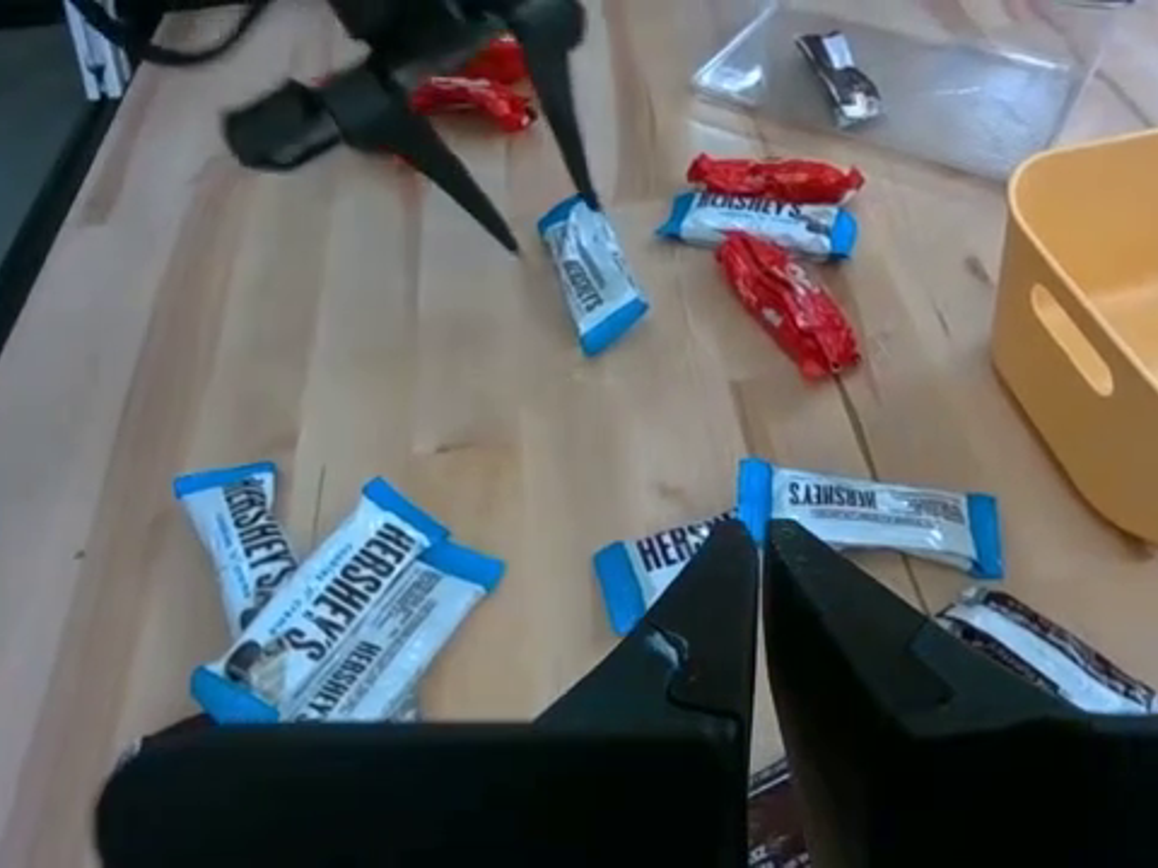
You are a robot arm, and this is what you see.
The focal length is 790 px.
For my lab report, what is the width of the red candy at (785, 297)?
~2.9 centimetres
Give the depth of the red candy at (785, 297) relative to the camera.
~33.8 centimetres
